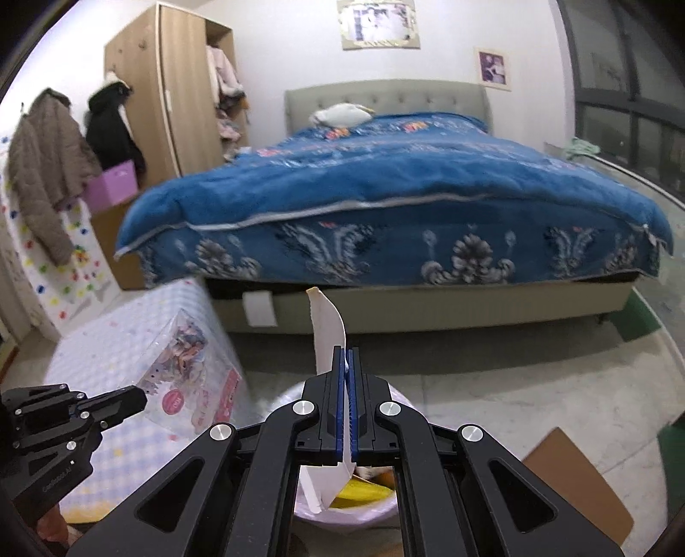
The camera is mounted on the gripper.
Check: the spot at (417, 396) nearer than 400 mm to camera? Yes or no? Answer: No.
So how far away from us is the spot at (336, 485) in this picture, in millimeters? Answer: About 112 mm.
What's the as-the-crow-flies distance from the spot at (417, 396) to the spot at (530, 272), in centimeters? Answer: About 45.9 cm.
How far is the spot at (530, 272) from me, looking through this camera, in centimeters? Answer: About 53.2 cm.
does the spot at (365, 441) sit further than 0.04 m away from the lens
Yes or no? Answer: Yes.
